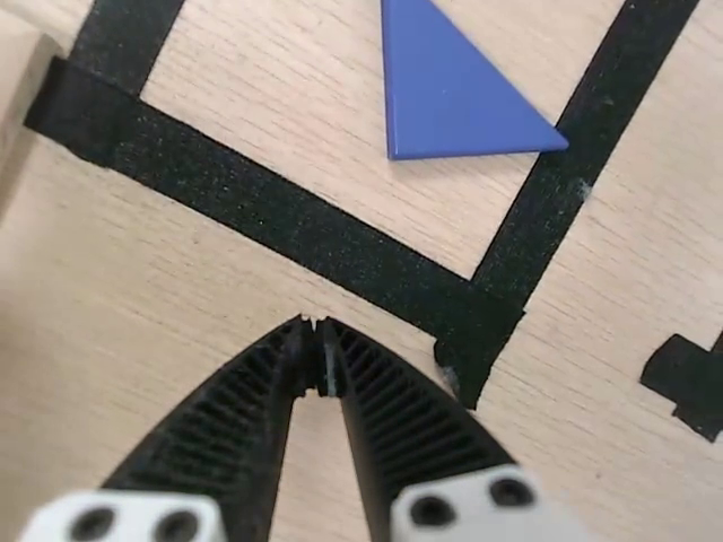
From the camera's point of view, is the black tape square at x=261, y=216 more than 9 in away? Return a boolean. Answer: False
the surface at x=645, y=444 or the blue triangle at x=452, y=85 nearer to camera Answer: The blue triangle at x=452, y=85
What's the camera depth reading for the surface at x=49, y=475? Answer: 6 in
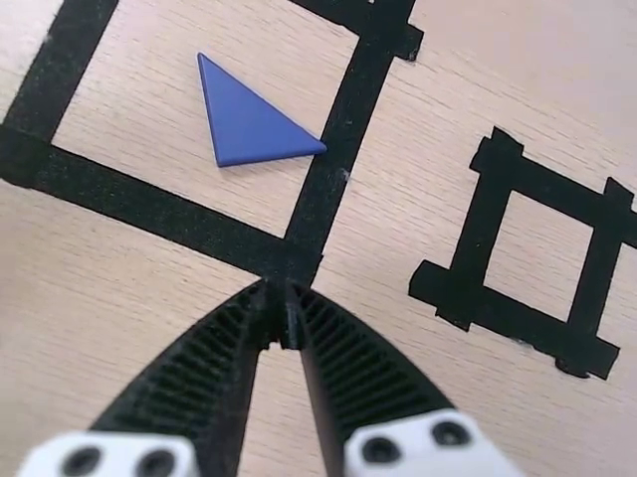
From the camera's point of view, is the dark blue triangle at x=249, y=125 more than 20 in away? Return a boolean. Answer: False
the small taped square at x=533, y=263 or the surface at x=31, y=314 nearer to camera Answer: The surface at x=31, y=314
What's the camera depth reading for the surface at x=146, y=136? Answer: 7 in
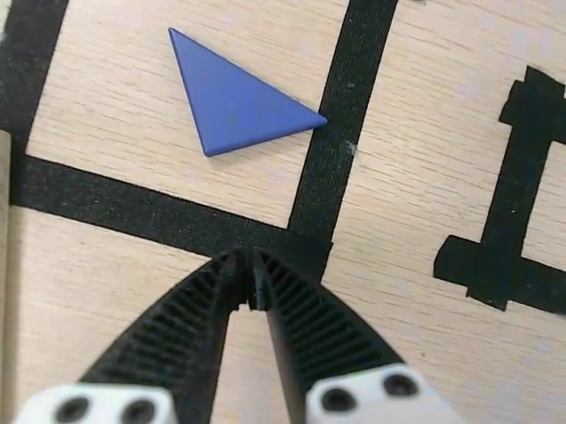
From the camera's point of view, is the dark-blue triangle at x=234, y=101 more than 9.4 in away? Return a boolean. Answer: False
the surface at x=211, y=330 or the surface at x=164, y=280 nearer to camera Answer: The surface at x=211, y=330
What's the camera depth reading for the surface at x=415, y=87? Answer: 6 in
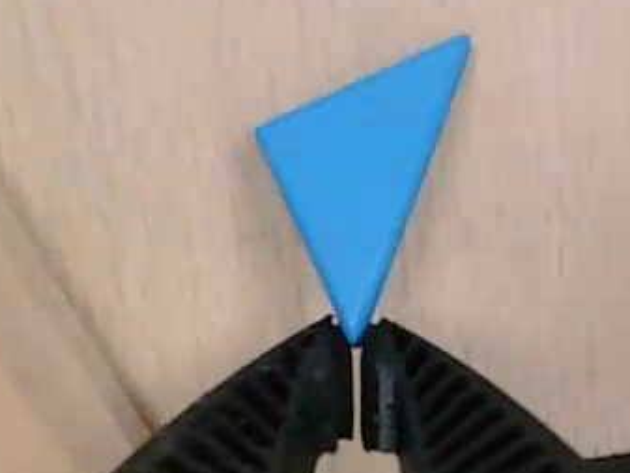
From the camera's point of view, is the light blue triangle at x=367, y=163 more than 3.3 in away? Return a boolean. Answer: True
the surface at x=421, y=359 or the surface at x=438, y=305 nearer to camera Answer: The surface at x=421, y=359
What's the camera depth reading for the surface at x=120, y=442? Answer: 6 in
